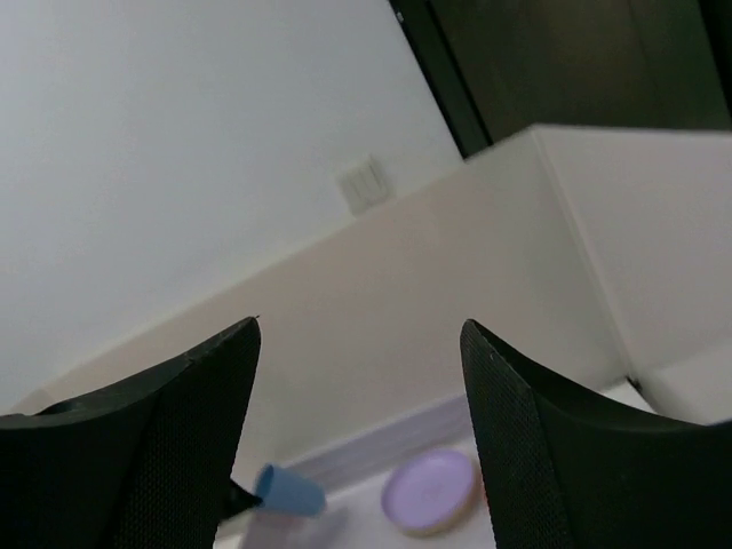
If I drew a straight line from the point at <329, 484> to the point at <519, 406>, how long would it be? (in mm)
1061 mm
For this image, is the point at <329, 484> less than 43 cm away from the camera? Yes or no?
no
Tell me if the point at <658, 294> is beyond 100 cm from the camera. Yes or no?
no
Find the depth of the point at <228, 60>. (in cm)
82.4 cm
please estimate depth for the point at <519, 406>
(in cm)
9.0 cm
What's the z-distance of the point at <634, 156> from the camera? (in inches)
19.6 in
